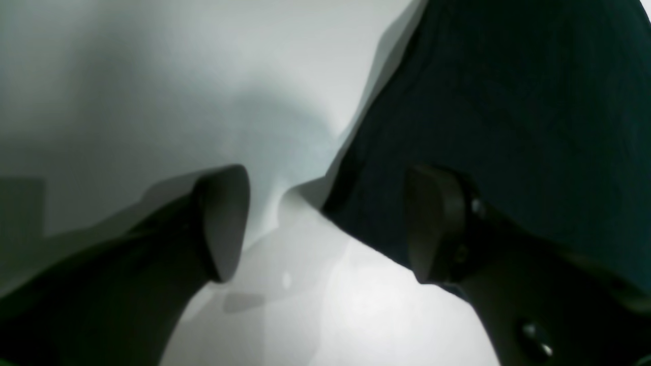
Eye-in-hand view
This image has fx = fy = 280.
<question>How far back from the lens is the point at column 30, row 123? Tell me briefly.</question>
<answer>Estimated at 95 mm.</answer>
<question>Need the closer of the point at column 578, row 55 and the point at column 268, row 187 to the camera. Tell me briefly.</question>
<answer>the point at column 268, row 187</answer>
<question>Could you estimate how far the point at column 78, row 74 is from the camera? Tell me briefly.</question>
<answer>Approximately 100 mm.</answer>
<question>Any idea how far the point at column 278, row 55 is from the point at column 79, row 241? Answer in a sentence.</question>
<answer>The distance is about 110 mm.</answer>
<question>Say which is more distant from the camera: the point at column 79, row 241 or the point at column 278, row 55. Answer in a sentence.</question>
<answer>The more distant is the point at column 278, row 55.</answer>
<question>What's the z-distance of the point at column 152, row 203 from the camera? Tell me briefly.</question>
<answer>About 109 mm from the camera.</answer>
